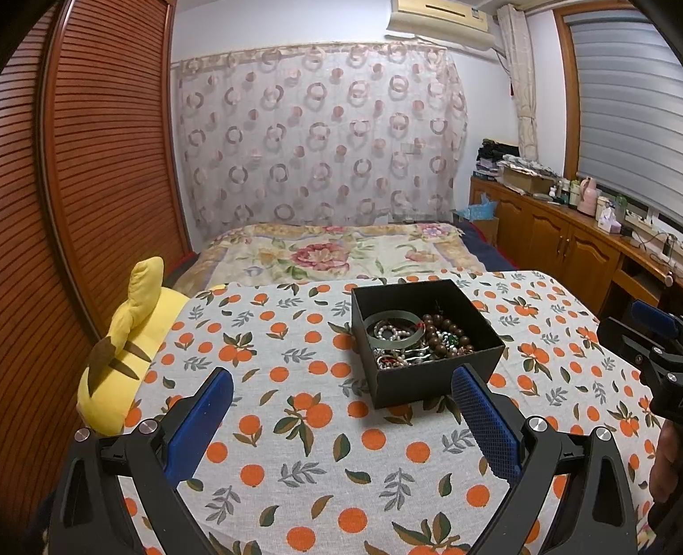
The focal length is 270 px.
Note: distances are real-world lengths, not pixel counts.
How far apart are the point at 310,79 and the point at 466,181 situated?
5.025ft

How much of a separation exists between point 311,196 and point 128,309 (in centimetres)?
180.1

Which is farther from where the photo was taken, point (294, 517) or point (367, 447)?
point (367, 447)

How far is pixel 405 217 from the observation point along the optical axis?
2201 millimetres

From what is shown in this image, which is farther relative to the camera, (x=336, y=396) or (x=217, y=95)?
(x=217, y=95)

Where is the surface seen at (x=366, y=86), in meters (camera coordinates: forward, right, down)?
(1.689, 0.186, -1.444)

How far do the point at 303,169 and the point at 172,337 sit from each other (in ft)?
6.159

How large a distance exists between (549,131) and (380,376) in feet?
7.607

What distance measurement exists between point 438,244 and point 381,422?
119.8 centimetres

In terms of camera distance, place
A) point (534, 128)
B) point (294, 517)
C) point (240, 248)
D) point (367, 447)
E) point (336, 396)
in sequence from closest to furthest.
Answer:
point (294, 517) → point (367, 447) → point (336, 396) → point (240, 248) → point (534, 128)

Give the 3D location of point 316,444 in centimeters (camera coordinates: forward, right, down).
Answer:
(20.0, -2.2, 14.1)

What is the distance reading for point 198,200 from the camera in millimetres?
1949

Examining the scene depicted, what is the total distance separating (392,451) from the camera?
19.1 centimetres

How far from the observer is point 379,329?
0.322 metres

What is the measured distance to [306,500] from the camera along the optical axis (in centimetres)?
15.3

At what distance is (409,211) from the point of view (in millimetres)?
2177

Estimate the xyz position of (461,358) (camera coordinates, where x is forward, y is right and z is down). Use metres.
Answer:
(0.211, 0.103, 0.069)

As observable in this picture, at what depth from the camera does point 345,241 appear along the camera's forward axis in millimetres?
1326

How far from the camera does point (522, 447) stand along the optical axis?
0.053 m

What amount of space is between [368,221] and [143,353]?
1.976 m

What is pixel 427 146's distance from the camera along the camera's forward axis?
191.6 centimetres

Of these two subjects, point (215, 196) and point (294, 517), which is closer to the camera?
point (294, 517)

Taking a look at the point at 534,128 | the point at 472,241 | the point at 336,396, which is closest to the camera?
the point at 336,396
